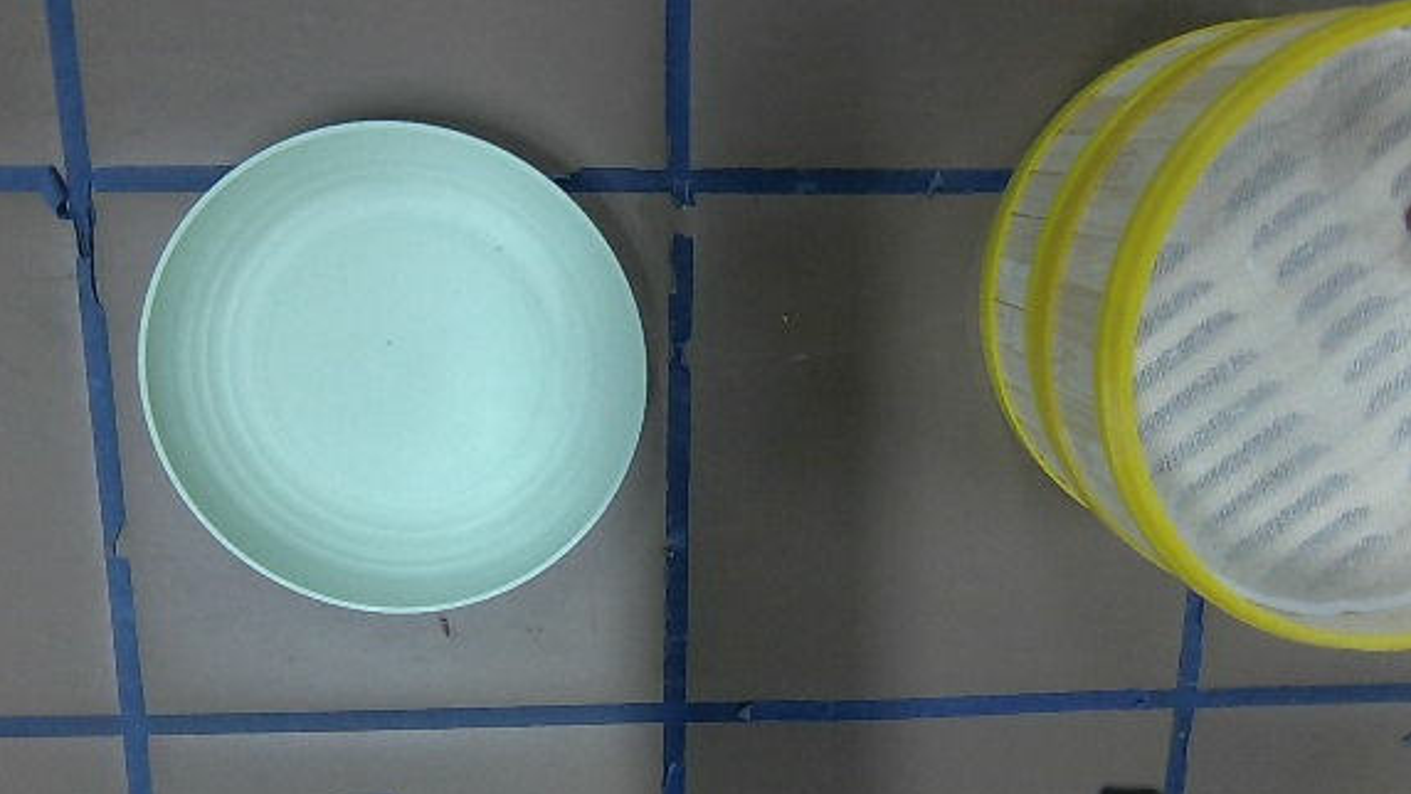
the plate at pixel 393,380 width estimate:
20.2 centimeters
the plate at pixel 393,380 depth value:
48.7 centimeters
